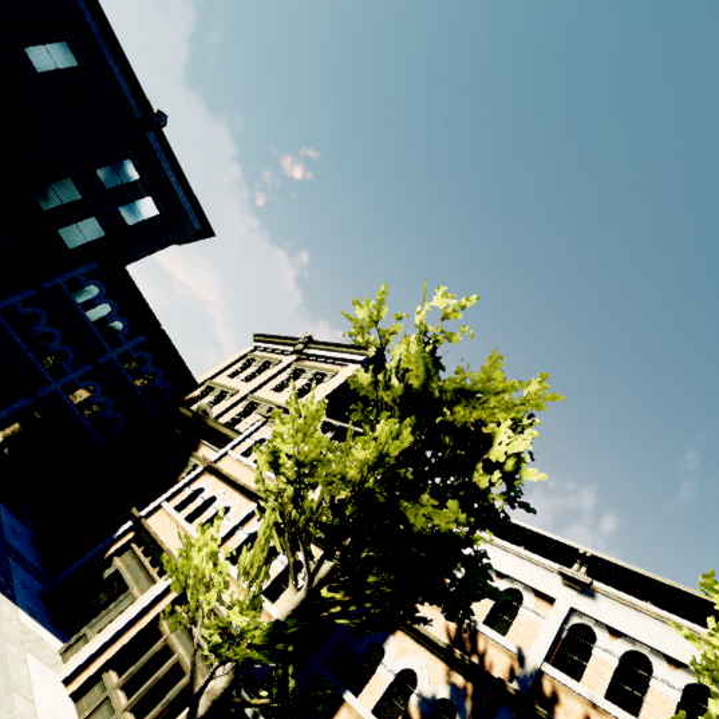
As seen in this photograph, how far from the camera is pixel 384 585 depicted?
22.5 ft

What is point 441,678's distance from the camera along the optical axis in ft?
28.1

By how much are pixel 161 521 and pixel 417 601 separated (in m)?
10.6

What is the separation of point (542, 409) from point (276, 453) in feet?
18.3

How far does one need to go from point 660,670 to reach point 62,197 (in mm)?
26892

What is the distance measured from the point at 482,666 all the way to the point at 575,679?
1737 mm

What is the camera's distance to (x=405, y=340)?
8.34 m

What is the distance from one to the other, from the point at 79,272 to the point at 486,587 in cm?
2199

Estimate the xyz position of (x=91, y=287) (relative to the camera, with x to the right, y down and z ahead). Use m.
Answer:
(-12.94, -3.42, 21.11)

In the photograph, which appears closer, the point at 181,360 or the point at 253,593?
the point at 253,593

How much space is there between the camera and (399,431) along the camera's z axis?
7157mm

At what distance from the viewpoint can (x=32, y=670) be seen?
29.2 ft

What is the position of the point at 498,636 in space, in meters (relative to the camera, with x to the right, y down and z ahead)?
(2.99, 5.96, 8.81)

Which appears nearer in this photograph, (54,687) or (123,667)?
(54,687)

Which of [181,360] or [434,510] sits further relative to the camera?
[181,360]

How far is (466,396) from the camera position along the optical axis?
7.48 metres

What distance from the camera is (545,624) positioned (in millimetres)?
8636

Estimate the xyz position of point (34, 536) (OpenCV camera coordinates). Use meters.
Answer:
(-12.89, 7.05, 16.68)

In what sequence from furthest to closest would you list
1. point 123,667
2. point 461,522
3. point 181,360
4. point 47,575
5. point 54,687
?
point 181,360 → point 47,575 → point 123,667 → point 54,687 → point 461,522

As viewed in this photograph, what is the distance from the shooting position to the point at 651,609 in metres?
8.18

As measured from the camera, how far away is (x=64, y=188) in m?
20.7

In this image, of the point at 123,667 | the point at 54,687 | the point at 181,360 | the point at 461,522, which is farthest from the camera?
the point at 181,360

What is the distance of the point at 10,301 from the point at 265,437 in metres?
13.0
